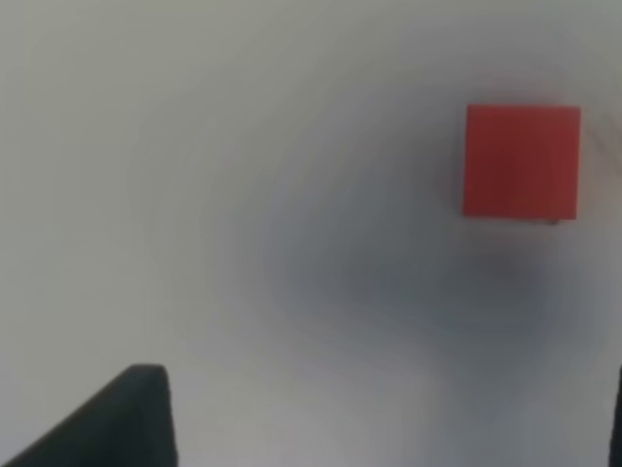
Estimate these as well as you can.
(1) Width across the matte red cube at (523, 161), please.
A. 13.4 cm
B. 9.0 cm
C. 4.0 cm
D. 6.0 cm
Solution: C.
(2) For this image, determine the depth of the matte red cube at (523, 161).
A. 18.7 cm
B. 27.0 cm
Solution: B.
